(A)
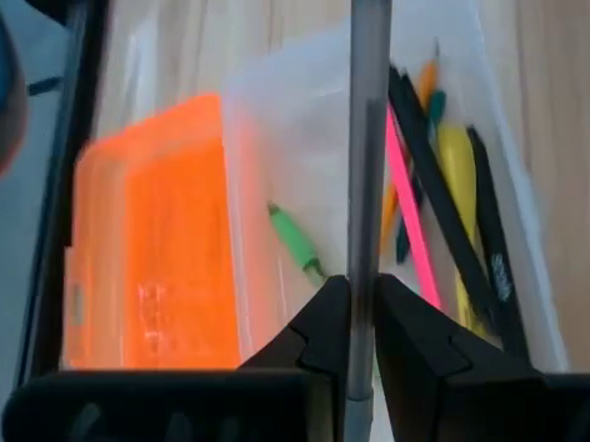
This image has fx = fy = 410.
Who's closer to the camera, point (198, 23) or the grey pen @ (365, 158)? The grey pen @ (365, 158)
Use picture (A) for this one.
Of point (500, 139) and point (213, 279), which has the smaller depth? Point (500, 139)
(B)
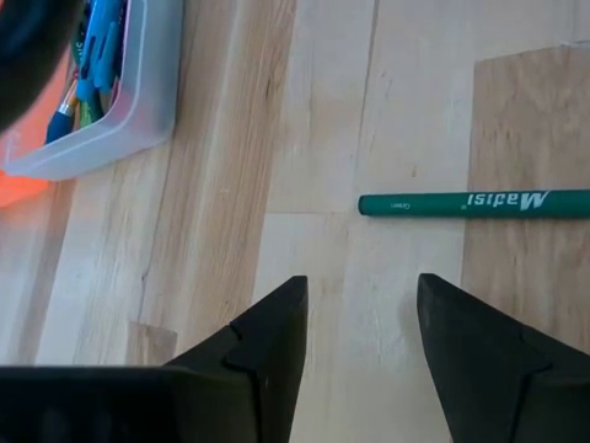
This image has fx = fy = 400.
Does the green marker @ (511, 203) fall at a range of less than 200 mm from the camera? Yes
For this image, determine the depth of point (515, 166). 124 mm
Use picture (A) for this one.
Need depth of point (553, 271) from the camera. 164 mm
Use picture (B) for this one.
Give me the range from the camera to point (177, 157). 229 mm
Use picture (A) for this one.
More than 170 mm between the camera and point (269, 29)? Yes
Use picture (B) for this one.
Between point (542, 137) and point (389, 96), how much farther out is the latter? 37 mm
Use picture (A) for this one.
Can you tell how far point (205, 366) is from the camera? 247 mm
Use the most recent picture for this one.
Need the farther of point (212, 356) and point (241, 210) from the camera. Point (241, 210)
